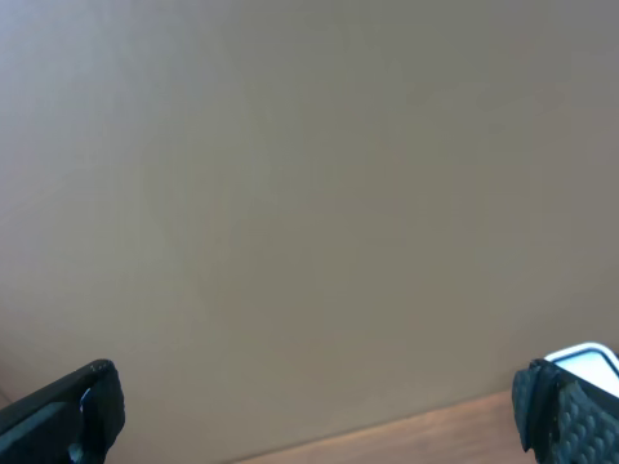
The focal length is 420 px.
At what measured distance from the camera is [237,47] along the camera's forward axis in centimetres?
46.1

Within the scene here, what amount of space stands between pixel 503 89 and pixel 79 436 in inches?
19.55

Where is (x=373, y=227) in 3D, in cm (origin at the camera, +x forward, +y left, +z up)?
(53.5, -8.2, 0.6)

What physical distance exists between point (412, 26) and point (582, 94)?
0.205 meters

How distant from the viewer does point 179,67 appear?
0.475 m

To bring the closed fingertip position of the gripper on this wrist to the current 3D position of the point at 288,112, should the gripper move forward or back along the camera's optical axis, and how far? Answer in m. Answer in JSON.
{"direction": "forward", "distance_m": 0.390}

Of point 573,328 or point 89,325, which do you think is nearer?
point 573,328

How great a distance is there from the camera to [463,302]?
0.570 meters

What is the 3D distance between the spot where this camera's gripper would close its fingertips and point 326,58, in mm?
427

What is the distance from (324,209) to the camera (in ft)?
1.741

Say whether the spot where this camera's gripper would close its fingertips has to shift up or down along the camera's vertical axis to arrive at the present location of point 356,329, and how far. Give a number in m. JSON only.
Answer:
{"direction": "down", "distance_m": 0.106}

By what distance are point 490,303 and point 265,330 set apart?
12.67 inches

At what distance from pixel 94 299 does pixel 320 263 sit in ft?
1.100

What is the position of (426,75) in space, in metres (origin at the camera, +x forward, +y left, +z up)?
(0.456, -0.129, 0.173)

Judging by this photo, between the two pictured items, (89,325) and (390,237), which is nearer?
(390,237)

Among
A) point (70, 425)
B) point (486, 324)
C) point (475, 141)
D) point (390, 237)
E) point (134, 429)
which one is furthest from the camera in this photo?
point (134, 429)

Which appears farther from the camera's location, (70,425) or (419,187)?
(419,187)

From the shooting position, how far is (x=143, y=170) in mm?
528

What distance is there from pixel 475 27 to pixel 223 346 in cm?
53.1

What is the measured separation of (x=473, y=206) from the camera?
0.513 meters

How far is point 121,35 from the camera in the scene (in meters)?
0.467

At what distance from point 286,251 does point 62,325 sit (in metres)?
0.371

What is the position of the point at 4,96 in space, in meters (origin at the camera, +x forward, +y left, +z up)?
(0.504, 0.361, 0.161)

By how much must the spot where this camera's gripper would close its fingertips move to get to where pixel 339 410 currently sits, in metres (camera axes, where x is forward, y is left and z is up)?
(0.573, -0.046, -0.253)

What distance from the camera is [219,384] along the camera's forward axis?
66.5cm

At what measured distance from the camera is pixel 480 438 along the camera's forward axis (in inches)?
22.66

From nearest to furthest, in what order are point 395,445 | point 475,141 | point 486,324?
point 475,141, point 486,324, point 395,445
